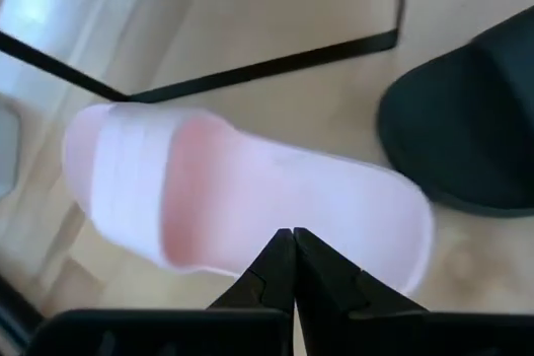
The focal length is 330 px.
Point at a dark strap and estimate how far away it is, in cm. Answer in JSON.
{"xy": [382, 42], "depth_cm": 20.2}
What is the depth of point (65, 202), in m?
0.274
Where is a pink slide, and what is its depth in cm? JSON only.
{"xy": [187, 188], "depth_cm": 18.9}
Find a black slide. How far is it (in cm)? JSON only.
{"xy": [476, 111], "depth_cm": 15.1}
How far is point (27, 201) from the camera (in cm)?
28.9
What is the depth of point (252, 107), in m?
0.227
